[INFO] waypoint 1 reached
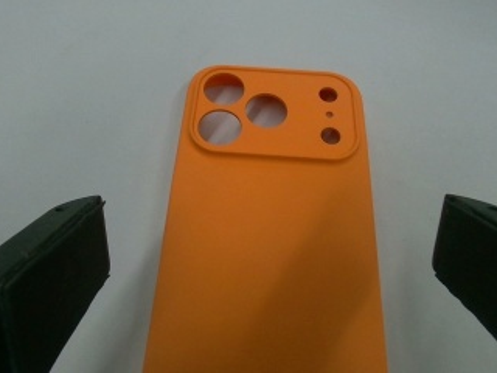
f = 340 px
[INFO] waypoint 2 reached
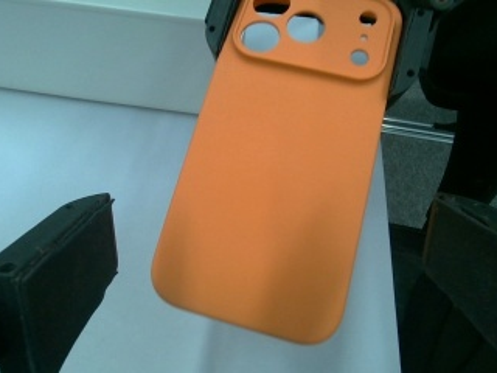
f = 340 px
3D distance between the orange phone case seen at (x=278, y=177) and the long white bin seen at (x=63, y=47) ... 22.7 centimetres
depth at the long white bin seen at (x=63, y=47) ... 25.8 centimetres
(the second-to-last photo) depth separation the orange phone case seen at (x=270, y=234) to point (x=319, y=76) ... 2.8 centimetres
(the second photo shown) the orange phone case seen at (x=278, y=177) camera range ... 13.3 centimetres
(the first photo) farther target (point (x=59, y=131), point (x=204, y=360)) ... point (x=59, y=131)
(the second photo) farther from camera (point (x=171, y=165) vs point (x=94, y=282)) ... point (x=171, y=165)
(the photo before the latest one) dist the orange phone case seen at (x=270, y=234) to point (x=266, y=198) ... 1.4 centimetres
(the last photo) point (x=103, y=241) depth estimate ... 8.2 centimetres
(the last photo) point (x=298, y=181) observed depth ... 13.3 centimetres
